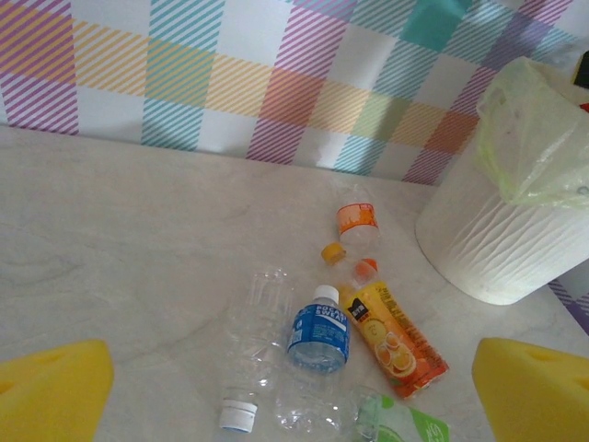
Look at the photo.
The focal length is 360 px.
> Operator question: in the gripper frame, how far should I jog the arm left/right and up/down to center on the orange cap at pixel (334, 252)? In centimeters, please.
Right: 6.1 cm, down: 17.7 cm
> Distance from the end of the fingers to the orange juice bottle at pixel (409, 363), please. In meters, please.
Approx. 0.340 m
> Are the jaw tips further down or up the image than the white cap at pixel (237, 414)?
Up
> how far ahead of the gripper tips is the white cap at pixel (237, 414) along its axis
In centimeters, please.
Approx. 14.0 cm
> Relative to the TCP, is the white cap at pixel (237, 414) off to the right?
No
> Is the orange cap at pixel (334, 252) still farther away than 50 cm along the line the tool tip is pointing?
No
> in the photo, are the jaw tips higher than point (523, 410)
Yes
